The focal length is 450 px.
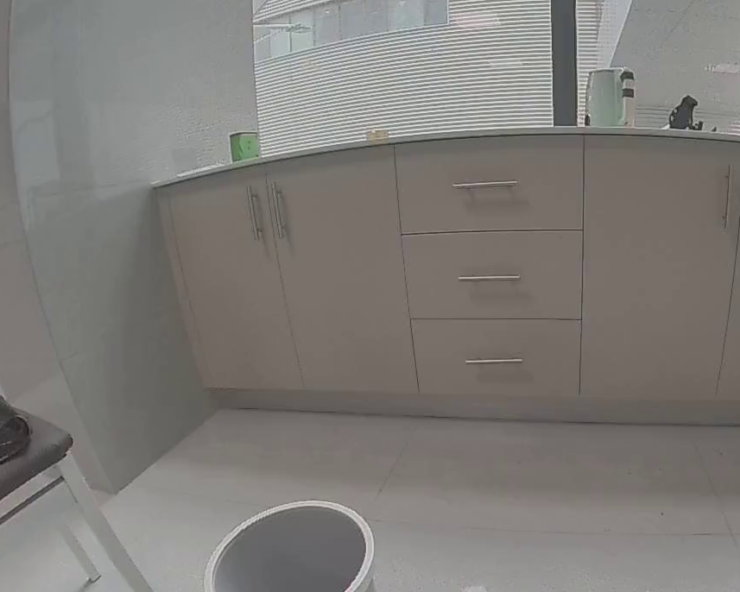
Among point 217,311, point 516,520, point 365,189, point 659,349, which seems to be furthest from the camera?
point 217,311

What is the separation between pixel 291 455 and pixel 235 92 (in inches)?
52.80

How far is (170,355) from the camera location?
4.813 ft

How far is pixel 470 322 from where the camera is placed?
1.14 m

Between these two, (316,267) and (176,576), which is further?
(316,267)

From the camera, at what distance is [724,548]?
0.58 m

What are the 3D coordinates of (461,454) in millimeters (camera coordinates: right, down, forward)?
(227, 411, 1109)

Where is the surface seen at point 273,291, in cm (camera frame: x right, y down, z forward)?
(-28.2, -1.8, 136.0)

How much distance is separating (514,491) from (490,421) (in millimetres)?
342

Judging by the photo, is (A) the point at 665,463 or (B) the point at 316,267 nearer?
(A) the point at 665,463

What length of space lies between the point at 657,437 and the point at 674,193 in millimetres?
650

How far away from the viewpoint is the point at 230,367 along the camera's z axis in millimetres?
1516

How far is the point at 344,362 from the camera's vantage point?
1329 mm

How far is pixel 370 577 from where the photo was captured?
1.632ft

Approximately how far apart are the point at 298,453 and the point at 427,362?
45.4 centimetres

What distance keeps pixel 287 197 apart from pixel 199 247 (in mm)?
360

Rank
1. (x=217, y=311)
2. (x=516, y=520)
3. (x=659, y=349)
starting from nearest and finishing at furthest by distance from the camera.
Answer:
(x=516, y=520)
(x=659, y=349)
(x=217, y=311)

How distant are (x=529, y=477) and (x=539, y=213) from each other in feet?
2.08

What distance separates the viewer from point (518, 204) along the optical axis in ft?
3.34

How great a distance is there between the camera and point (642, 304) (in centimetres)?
94.2

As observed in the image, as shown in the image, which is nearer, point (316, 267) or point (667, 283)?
point (667, 283)

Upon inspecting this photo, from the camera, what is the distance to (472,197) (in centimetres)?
105.9

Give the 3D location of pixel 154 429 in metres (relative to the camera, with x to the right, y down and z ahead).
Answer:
(-0.690, 0.378, 1.366)
